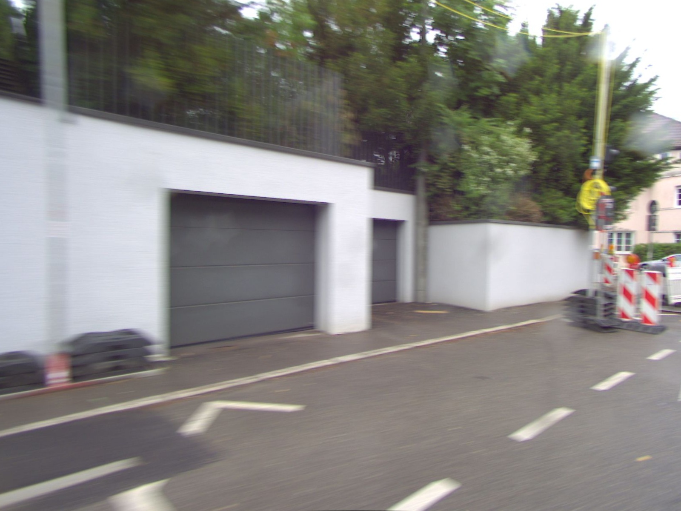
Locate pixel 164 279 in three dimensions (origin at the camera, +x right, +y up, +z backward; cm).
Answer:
(-231, -31, -563)

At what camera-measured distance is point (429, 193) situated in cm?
1119

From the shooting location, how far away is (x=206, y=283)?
238 inches

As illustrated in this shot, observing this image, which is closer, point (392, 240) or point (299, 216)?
point (299, 216)

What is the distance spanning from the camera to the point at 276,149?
6285 millimetres

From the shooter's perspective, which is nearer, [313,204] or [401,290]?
[313,204]

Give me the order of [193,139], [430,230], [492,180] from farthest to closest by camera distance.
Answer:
[430,230], [492,180], [193,139]

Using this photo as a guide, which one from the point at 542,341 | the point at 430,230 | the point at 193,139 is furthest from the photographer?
the point at 430,230

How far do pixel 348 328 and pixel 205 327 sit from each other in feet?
7.69

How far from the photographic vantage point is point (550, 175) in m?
11.5

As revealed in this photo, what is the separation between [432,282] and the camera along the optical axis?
1095cm

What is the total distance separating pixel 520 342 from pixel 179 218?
5.50 m

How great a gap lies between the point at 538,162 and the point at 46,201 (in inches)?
433

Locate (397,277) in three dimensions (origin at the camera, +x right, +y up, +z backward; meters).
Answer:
(1.52, -0.56, -11.11)

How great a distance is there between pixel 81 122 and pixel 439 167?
797 centimetres

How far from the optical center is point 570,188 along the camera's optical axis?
39.4ft

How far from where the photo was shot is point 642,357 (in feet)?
19.3

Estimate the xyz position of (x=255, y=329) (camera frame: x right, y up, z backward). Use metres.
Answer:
(-1.32, -1.10, -6.56)

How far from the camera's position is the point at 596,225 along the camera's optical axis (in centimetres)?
804

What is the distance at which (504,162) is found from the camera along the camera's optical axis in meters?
10.1

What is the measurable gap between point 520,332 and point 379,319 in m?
2.57

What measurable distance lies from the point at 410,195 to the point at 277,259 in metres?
5.35
